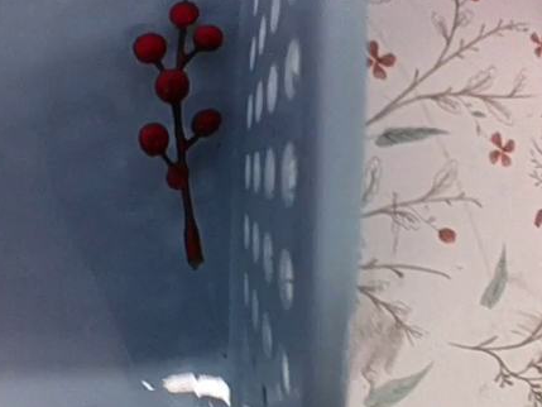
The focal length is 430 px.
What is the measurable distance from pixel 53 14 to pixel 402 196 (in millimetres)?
132

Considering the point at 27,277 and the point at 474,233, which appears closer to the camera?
the point at 27,277

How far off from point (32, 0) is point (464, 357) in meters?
0.207

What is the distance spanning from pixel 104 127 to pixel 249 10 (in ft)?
0.186

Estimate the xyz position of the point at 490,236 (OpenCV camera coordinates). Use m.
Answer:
(0.087, 0.012, 0.155)

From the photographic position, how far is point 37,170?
0.394 feet

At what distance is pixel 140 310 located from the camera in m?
0.129

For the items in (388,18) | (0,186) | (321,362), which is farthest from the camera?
(388,18)

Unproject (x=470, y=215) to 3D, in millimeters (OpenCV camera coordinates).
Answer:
(76, 4, 152)

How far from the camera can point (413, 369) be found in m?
0.153

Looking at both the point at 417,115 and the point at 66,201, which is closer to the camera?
the point at 66,201

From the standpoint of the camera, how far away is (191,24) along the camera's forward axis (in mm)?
125

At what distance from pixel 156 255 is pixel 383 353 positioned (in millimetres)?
90

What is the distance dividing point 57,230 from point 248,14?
0.291 feet

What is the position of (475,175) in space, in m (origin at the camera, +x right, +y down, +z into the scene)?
(0.078, -0.012, 0.152)

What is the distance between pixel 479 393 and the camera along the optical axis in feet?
0.526

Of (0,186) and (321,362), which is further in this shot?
(0,186)

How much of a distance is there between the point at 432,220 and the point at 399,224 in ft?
0.045

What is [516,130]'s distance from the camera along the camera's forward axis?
15.4 centimetres

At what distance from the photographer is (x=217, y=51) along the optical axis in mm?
127

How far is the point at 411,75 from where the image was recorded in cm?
14.5

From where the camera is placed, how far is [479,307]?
0.513 ft

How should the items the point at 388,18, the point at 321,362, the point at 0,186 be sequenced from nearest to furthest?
the point at 321,362 < the point at 0,186 < the point at 388,18
